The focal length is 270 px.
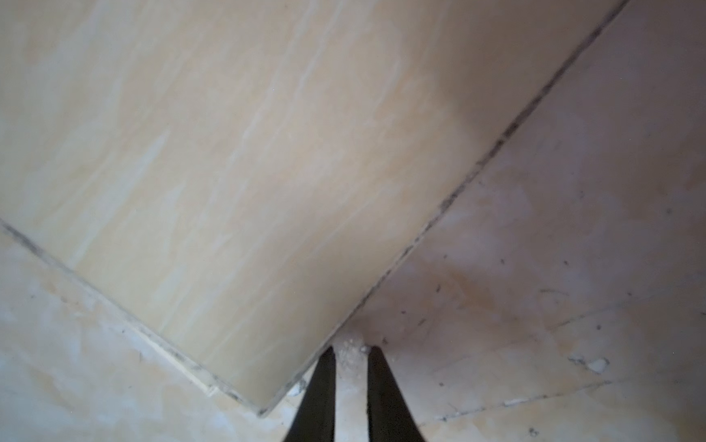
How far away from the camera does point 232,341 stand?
102 millimetres

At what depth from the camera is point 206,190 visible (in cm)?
8.6

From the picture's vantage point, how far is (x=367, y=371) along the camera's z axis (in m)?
0.101

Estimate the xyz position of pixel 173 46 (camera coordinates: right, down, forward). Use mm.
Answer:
(-52, -47, 75)

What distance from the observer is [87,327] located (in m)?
0.101

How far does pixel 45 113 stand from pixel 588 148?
171mm

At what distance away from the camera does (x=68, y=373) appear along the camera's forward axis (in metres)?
0.107

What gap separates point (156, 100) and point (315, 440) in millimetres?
95

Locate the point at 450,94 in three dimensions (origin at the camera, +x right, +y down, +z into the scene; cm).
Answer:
(2.9, -3.6, 8.3)

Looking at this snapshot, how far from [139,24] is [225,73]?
2.5 cm

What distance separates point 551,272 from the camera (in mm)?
101

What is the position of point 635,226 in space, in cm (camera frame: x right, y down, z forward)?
(9.8, 0.1, 9.8)

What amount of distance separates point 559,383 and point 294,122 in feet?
0.444

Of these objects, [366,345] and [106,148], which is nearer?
[106,148]

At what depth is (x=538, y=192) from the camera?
0.094m

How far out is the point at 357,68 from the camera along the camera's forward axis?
3.15 inches

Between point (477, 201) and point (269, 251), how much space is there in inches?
2.86

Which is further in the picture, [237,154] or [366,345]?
[366,345]

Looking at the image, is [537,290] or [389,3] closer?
[389,3]

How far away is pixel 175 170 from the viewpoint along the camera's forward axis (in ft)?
0.274

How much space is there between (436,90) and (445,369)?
0.095 meters
